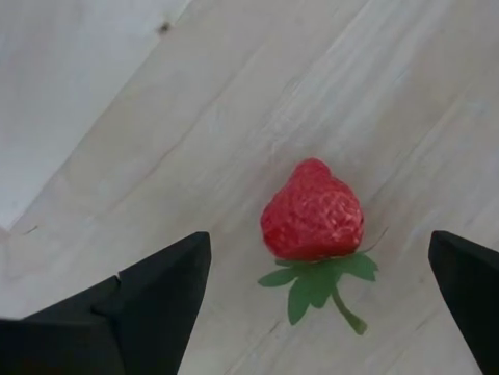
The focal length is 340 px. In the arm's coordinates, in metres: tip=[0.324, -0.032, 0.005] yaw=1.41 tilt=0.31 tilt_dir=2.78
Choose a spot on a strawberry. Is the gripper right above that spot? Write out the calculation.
Strawberry: at (311, 213)
Spot straight below the gripper: (324, 248)
Offset right in the picture ≈ -0.006 m
Offset up in the picture ≈ 0.013 m
Picture right, in the arm's axes = (cos(yaw), sin(yaw)) = (cos(1.41), sin(1.41)) = (0.160, 0.987)
Picture up, in the arm's axes = (-sin(yaw), cos(yaw)) = (-0.987, 0.160)
Move = offset right · picture right + offset up · picture up = -0.006 · (0.160, 0.987) + 0.013 · (-0.987, 0.160) = (-0.014, -0.004) m
Target = tip + move = (0.324, -0.032) + (-0.014, -0.004) = (0.310, -0.036) m
Distance to move = √((-0.014)² + (-0.004)²) = 0.015 m
Lined up (within 0.02 m)? 0.015 < 0.02, so yes
